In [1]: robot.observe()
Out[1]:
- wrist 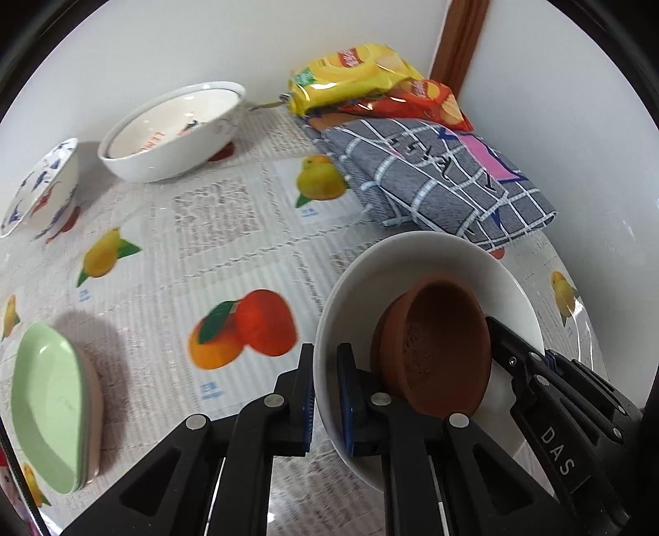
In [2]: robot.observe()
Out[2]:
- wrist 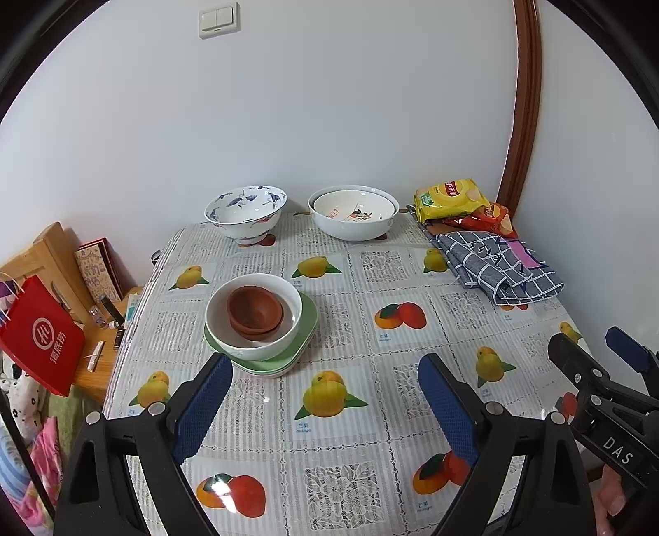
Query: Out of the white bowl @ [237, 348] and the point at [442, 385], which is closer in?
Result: The point at [442, 385]
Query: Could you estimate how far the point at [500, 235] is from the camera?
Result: 50.0cm
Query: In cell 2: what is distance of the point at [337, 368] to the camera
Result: 32.0cm
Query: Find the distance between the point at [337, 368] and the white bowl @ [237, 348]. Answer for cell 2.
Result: 13.3cm
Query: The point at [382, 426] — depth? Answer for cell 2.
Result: 26.0cm
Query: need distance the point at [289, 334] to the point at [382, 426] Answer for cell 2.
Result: 15.4cm
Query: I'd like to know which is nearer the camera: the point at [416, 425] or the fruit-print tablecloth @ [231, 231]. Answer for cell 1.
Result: The point at [416, 425]
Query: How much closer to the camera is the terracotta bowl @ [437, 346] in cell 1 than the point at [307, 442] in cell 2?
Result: 12.4cm
